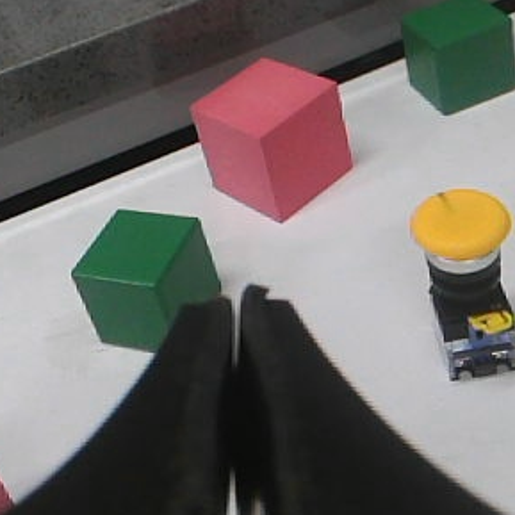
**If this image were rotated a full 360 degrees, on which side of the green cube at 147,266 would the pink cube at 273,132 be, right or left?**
Right

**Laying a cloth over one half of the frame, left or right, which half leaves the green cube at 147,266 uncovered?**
Right

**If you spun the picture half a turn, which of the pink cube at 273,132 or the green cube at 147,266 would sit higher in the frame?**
The green cube

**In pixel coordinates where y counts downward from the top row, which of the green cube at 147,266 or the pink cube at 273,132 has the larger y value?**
The green cube

